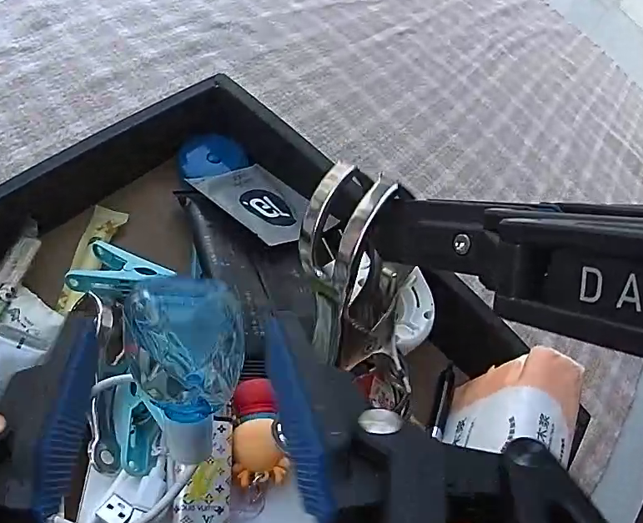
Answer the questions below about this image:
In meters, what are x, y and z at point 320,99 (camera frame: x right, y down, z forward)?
(0.002, -0.138, 0.428)

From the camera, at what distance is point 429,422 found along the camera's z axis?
299 mm

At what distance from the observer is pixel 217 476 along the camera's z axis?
19.1 cm

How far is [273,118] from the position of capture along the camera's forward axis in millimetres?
326

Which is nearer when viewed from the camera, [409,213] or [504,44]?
[409,213]

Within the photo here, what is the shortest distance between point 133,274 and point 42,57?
0.255m

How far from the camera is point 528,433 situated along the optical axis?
22.7 cm

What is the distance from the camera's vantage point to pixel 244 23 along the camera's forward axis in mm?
452

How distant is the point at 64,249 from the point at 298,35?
0.319 meters

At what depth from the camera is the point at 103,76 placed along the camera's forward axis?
35.9 centimetres

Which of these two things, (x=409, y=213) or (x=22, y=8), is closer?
(x=409, y=213)

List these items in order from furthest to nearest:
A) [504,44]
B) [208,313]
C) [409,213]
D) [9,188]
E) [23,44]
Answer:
[504,44] > [23,44] > [9,188] > [409,213] > [208,313]

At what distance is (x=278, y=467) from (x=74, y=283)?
0.417 ft

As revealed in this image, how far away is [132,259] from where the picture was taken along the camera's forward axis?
0.233m

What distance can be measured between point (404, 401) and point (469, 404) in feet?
0.181

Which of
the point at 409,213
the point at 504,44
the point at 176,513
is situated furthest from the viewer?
the point at 504,44

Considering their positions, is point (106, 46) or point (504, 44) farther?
point (504, 44)

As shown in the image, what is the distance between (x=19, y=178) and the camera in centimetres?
24.1

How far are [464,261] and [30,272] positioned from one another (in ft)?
0.785

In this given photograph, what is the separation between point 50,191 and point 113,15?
0.238 metres

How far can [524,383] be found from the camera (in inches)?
9.70

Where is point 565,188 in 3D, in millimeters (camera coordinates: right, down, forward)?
(260, -65, 492)

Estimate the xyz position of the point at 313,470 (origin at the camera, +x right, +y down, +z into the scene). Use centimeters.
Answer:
(0.0, 3.4, 7.9)
